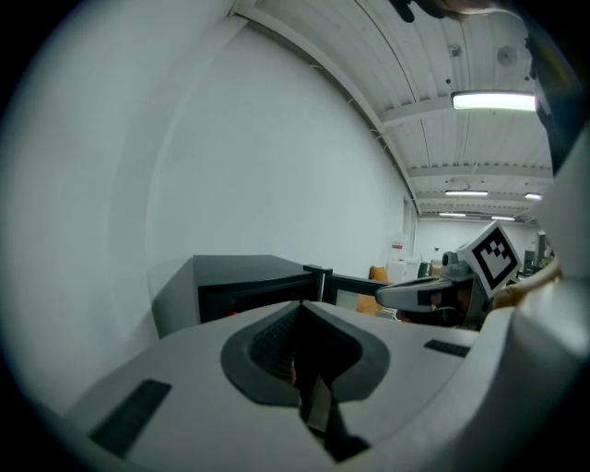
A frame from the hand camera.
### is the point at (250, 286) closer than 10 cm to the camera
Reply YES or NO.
NO

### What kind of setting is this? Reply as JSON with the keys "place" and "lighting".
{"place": "large indoor room like a workshop or warehouse", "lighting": "ceiling strip lights"}

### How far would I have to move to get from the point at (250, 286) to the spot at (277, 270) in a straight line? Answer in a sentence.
The distance is about 13.1 cm.

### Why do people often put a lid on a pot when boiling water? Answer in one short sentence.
A lid keeps the heat in, so the water boils faster.

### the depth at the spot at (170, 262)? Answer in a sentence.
It's roughly 42.4 cm from the lens.

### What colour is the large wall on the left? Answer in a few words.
White or pale grey

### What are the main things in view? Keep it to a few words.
Gripper, black-and-white square marker, dark box-like appliance, wall, ceiling lights

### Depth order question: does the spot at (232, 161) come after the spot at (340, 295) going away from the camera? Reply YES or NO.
YES

